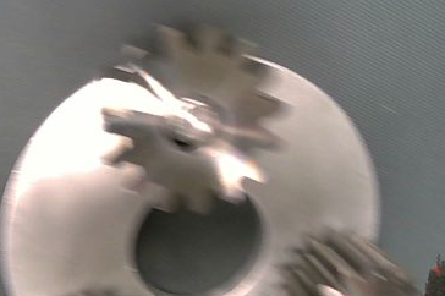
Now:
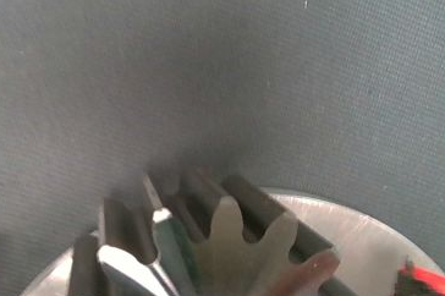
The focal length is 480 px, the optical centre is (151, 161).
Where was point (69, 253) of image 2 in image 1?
[94, 83]
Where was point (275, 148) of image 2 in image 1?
[247, 25]
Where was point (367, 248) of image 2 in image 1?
[303, 103]
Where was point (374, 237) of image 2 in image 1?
[309, 96]
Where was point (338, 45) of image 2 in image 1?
out of view
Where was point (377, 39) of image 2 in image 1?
out of view
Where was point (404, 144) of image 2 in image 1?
[339, 34]
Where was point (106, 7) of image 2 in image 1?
out of view
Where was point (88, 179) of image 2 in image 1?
[112, 32]
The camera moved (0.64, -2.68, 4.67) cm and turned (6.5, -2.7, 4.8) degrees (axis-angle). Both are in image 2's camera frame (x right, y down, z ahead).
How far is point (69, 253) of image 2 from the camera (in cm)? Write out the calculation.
Same point in image 1: (94, 83)
Lens distortion: small
With the camera's turn undone = (94, 83) rotated by (-6.5, 2.7, -4.8) degrees = (113, 142)
Shift in y = 142 − 253 = -111 px
Pixels from centre = 142 − 161 = -19 px
Depth = (focal length × move down − pixels from centre × move ahead) ÷ shift = (480 × (-2.68) − (-19) × 4.67) ÷ (-111) = (-1286.4 − (-88.73)) ÷ (-111) = -1197.67 ÷ (-111) = 10.8 cm
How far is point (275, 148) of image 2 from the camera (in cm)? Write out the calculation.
Same point in image 1: (247, 25)
Lens distortion: small
With the camera's turn undone = (247, 25) rotated by (-6.5, 2.7, -4.8) degrees = (259, 73)
Shift in y = 73 − 148 = -75 px
Pixels from centre = 73 − 161 = -88 px
Depth = (focal length × move down − pixels from centre × move ahead) ÷ shift = (480 × (-2.68) − (-88) × 4.67) ÷ (-75) = (-1286.4 − (-410.96)) ÷ (-75) = -875.44 ÷ (-75) = 11.7 cm
